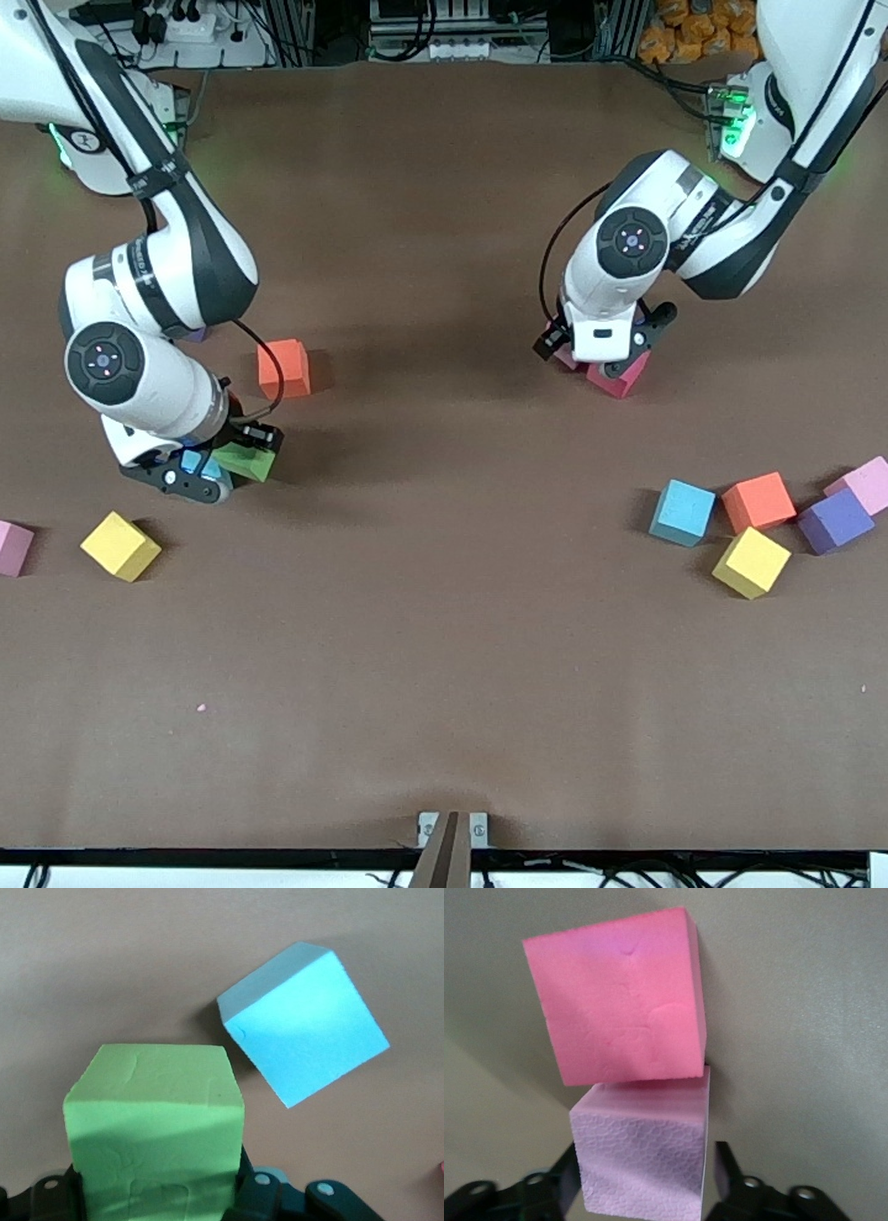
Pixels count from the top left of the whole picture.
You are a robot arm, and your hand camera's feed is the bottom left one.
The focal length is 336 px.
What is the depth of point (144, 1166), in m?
0.113
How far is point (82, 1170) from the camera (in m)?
0.121
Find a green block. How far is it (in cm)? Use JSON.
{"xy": [155, 1110], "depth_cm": 10.6}
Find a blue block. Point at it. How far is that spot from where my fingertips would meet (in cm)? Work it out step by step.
Where the fingertips would meet: pixel (165, 1146), depth ≈ 16.4 cm
Blue block: pixel (302, 1024), depth ≈ 16.1 cm
Forward = object depth − fingertip depth = 16.1 − 16.4 = -0.3 cm
Right of the fingertips ≈ 6.6 cm
Down from the fingertips ≈ -6.0 cm
Straight-line distance = √(forward² + right² + down²) = √((-0.3)² + 6.6² + (-6.0)²) = 8.9 cm
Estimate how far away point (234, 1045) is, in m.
0.227
